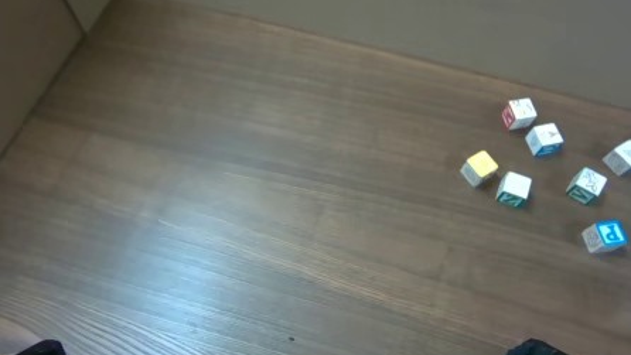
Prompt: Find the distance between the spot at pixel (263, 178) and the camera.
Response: 62.6 cm.

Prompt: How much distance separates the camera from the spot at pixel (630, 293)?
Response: 55.6 cm.

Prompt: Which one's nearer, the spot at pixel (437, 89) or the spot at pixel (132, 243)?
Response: The spot at pixel (132, 243).

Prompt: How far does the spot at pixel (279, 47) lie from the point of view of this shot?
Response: 74.0 cm.

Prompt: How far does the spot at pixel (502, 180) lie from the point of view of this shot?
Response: 62.5 cm.

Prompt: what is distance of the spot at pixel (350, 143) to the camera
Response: 65.5 cm.

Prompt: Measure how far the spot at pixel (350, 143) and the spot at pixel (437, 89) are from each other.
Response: 16.3 cm.

